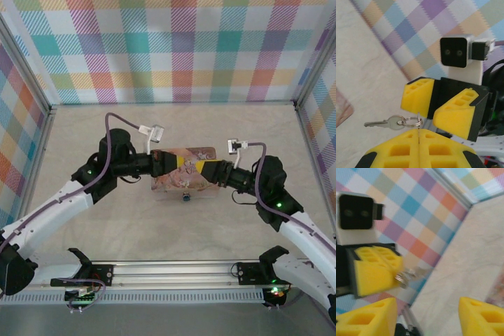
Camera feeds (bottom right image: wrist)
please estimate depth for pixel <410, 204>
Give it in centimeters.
78.0 centimeters from the camera.
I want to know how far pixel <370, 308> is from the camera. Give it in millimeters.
The camera is 76 millimeters from pixel <370, 308>.
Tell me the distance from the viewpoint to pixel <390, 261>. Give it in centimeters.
Roughly 14.2 centimeters from the viewpoint.
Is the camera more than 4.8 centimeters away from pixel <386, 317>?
Yes
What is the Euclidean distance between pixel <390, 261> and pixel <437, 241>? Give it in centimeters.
Approximately 72.5 centimeters.
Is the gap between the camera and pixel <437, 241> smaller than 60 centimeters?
No
